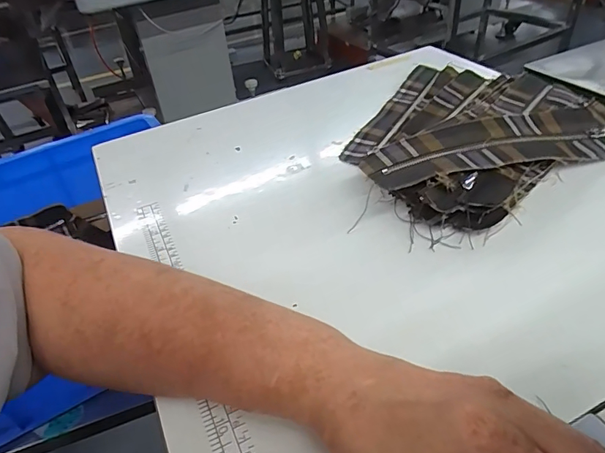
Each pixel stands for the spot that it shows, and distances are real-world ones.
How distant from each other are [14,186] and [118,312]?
0.620 meters

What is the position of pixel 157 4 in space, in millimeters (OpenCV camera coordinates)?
(-448, -687, 1338)

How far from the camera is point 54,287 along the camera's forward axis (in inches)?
10.03

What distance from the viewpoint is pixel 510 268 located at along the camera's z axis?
13.48 inches

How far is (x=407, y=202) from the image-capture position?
15.25 inches

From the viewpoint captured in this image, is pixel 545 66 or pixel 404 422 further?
pixel 545 66

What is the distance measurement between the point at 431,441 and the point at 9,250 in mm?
255

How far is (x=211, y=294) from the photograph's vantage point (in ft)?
0.849

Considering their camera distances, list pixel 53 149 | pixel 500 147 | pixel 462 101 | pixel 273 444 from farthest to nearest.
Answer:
pixel 53 149 → pixel 462 101 → pixel 500 147 → pixel 273 444

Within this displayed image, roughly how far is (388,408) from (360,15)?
2.815 m

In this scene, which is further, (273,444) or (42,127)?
(42,127)

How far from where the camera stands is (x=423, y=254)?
0.360 meters

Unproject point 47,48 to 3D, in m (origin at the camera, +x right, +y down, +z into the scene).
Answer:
(-1.328, -0.926, 2.228)

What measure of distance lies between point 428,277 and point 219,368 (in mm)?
180

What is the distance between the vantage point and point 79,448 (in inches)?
34.38

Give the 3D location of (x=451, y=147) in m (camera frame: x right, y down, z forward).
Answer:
(0.134, -0.071, 0.406)

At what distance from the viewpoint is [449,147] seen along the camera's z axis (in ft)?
1.334

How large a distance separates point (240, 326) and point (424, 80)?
18.95 inches

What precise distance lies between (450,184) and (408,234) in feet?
0.174

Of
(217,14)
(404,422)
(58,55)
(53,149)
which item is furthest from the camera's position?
(58,55)

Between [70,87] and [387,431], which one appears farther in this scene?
[70,87]

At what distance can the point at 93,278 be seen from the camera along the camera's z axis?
25.6cm

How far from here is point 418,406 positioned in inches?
8.13
